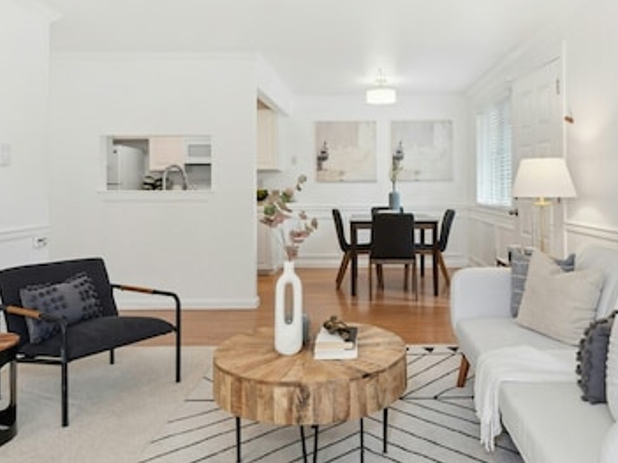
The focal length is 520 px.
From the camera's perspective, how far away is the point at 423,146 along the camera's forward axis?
24.1 ft

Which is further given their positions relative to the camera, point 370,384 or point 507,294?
point 507,294

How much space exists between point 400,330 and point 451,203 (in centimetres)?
359

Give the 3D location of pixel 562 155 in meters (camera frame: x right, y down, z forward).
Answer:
(1.87, -0.56, 3.69)

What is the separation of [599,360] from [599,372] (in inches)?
1.6

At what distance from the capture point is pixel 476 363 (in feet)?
7.58

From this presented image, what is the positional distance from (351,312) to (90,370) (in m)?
2.34

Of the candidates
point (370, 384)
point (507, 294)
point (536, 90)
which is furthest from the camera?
point (536, 90)

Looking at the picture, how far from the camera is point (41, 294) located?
290cm

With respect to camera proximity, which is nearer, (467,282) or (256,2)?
(467,282)

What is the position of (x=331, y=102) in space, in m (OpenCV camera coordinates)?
(0.35, -1.86, 7.41)

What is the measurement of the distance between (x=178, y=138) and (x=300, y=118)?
102 inches

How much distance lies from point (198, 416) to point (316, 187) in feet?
16.8

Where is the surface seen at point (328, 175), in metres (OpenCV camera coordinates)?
(0.30, -0.82, 7.48)

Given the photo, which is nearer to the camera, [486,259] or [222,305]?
[222,305]

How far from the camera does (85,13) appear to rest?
3.89 meters

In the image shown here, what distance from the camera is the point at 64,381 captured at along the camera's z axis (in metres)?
2.55

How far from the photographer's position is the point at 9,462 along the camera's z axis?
89.5 inches

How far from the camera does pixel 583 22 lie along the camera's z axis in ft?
10.9

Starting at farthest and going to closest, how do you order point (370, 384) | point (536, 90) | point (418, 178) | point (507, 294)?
point (418, 178) → point (536, 90) → point (507, 294) → point (370, 384)

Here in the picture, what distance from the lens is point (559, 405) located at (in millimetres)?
1720

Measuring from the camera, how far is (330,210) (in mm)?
7507

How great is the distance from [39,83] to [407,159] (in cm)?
491
